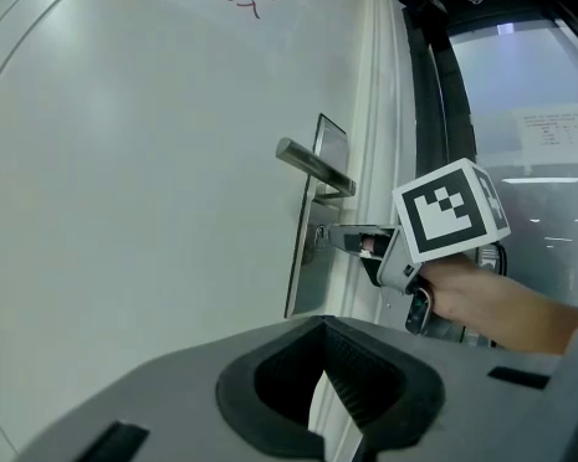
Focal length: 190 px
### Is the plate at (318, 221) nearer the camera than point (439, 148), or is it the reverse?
the plate at (318, 221)

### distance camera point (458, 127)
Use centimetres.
roughly 46.7 cm

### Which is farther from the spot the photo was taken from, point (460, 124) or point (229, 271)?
point (460, 124)

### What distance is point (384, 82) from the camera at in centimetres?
roughly 34.6 cm

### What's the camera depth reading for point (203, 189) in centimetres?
roughly 19.7 cm

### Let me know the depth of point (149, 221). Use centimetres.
roughly 16.8 cm

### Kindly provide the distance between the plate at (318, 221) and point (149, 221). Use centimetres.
roughly 21.5 cm

